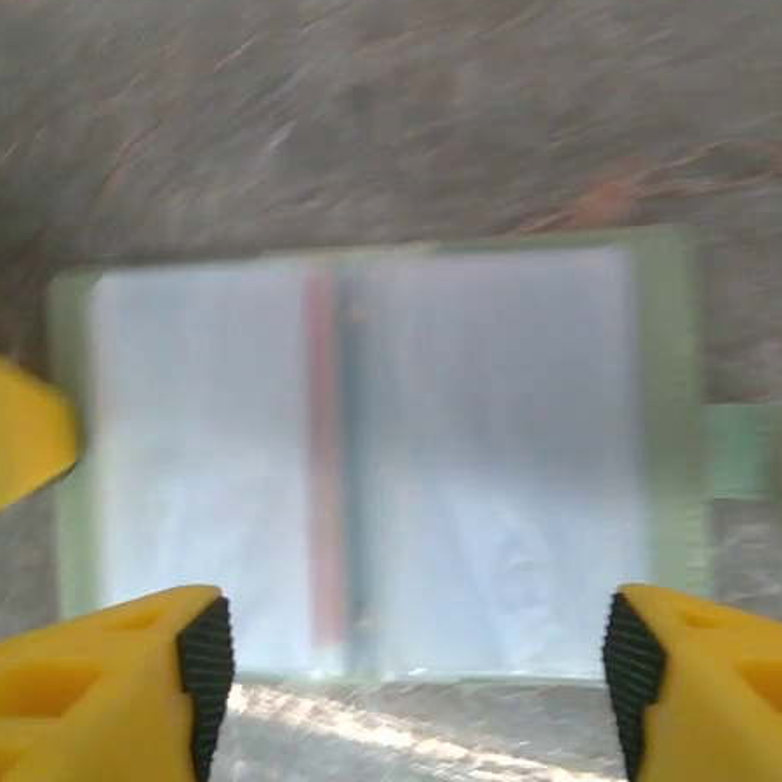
Q: what is distance between the card holder at column 374, row 452 and the table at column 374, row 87
A: 9.0 centimetres
Q: Any idea how wide the card holder is?
A: 10.2 centimetres
Q: longest dimension the card holder
A: 15.9 centimetres
Q: How far away from the viewer does the table sit?
A: 16.8 centimetres
